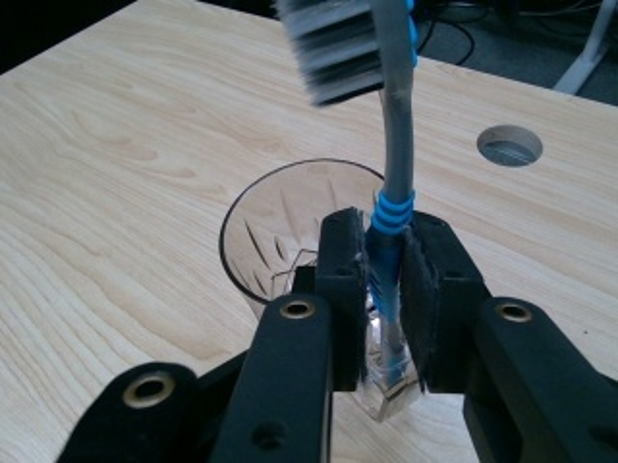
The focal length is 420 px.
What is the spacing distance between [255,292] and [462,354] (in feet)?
0.45

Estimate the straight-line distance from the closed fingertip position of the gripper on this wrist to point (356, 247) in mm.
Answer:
24

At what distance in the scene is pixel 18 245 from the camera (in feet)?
1.12

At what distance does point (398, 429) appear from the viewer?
0.21 metres

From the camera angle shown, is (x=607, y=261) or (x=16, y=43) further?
(x=16, y=43)

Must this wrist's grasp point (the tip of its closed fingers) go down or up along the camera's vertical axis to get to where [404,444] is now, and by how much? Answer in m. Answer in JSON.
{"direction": "down", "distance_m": 0.100}

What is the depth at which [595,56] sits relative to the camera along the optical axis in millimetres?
1346

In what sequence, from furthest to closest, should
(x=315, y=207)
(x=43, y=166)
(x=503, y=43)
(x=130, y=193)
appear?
(x=503, y=43) > (x=43, y=166) > (x=130, y=193) > (x=315, y=207)

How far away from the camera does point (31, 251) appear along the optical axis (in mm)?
336

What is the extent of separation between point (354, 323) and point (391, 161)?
0.03 m

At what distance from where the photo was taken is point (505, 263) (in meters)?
0.26

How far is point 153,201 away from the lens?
34.6cm

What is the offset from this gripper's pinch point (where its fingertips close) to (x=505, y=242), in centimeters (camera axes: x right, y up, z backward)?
(11.0, -0.1, -15.4)

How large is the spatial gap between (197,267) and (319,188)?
132 mm

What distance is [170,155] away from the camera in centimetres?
37.9

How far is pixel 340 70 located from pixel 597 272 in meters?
0.24

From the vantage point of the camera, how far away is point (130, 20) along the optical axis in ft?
1.87

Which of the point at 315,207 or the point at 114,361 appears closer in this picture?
the point at 315,207

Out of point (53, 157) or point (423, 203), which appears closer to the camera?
point (423, 203)

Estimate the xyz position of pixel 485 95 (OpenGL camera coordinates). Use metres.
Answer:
(0.157, 0.121, -0.359)

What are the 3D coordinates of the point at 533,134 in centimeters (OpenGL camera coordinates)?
(18.1, 7.8, -32.1)

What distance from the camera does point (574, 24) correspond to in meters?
1.58

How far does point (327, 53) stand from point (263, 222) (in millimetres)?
133

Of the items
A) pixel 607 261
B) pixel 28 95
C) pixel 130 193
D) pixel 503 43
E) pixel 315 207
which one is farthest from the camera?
pixel 503 43

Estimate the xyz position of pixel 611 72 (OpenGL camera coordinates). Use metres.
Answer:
(1.069, 0.565, -1.383)

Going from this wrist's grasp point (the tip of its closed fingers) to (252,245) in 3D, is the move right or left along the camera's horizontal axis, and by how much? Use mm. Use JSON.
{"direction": "left", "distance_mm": 45}

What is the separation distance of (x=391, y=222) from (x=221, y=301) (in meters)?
0.20
